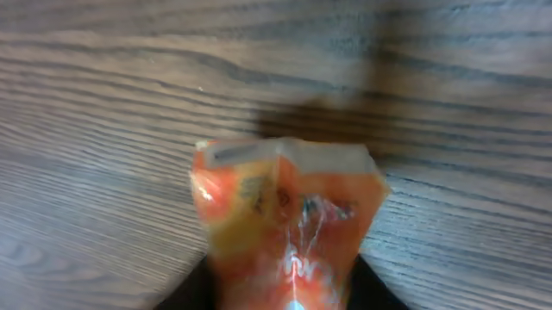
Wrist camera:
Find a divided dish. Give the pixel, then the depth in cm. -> The camera can't see the divided dish from here.
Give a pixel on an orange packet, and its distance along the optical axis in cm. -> [289, 214], 7cm
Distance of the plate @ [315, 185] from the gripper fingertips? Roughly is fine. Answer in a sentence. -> I can't spot any plate.
